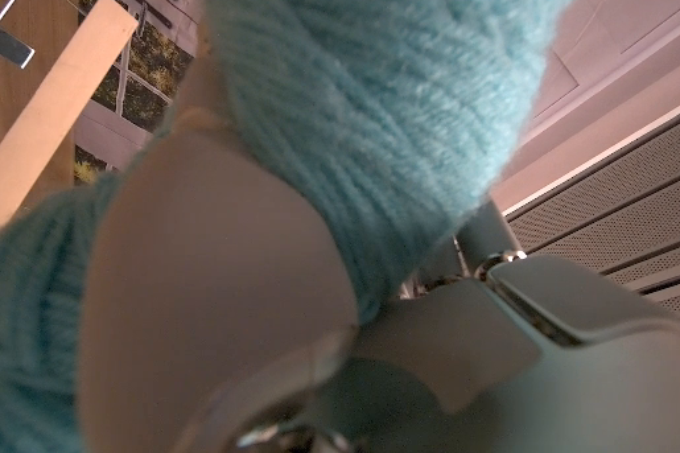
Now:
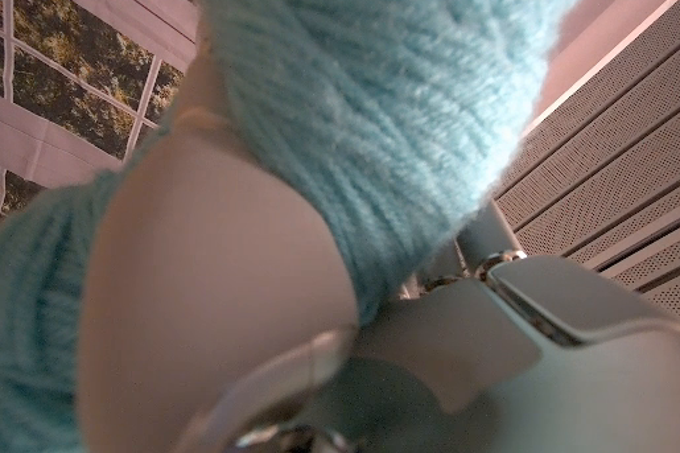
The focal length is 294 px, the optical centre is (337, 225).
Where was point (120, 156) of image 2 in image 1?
hidden
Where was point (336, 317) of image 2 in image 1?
moved
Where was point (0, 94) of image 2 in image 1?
[113, 110]
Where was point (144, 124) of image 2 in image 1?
hidden
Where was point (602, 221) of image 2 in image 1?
[653, 244]
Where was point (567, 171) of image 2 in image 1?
[624, 184]
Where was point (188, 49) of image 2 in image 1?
hidden
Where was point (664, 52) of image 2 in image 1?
out of view
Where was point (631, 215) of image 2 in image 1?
out of view
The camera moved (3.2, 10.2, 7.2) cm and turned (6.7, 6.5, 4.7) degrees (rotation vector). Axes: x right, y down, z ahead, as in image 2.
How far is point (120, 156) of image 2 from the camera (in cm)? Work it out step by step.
Match in image 1: hidden, so can't triangulate
Estimated depth ≈ 59.5 cm
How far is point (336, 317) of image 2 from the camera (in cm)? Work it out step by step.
Match in image 1: it moved, so can't triangulate
Estimated depth ≈ 6.3 cm
